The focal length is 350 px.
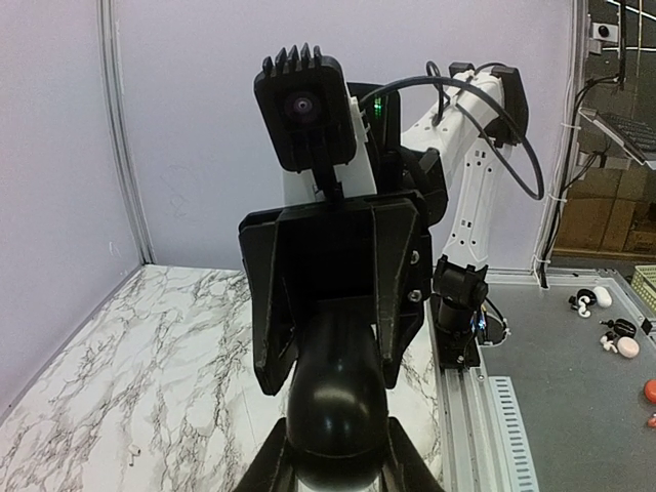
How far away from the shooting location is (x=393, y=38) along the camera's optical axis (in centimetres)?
56.2

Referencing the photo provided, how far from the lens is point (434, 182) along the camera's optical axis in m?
0.285

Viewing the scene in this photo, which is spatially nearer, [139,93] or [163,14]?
[163,14]

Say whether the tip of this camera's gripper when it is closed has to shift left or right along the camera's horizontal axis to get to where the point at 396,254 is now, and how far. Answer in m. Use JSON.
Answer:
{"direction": "right", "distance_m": 0.024}

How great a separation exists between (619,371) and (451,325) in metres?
0.342

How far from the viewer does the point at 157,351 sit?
55.2cm

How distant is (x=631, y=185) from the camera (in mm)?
2014

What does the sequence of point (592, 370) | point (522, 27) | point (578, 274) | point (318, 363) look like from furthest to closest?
point (578, 274) → point (522, 27) → point (592, 370) → point (318, 363)

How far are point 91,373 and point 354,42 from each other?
2.568ft

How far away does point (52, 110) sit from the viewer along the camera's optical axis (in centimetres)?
50.5

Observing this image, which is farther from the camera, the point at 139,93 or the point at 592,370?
the point at 139,93

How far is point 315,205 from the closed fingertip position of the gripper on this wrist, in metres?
0.121

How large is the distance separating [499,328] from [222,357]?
50.0 cm

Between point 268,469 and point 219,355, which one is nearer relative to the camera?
point 268,469

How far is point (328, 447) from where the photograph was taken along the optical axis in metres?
0.070

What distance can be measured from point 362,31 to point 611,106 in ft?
1.719

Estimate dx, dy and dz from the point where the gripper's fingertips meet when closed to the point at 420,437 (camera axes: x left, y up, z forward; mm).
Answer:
(-113, -191, 313)

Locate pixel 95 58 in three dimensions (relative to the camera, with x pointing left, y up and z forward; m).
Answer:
(0.561, 0.456, 0.591)

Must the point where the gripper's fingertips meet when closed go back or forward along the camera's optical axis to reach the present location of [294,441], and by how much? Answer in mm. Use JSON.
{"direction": "back", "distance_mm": 20}

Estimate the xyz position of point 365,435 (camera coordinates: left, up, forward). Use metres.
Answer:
(-0.007, -0.042, 0.072)

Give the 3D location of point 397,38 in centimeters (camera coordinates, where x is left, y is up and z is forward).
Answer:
(-11.8, 40.5, 56.1)

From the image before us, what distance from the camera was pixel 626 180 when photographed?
2012 millimetres

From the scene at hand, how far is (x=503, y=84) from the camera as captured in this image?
0.353 metres

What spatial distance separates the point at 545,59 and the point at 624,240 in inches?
106.18

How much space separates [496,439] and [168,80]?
91.6 cm

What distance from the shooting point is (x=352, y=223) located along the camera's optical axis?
16.6 cm

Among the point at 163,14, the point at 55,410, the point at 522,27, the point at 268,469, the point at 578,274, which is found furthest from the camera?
the point at 578,274
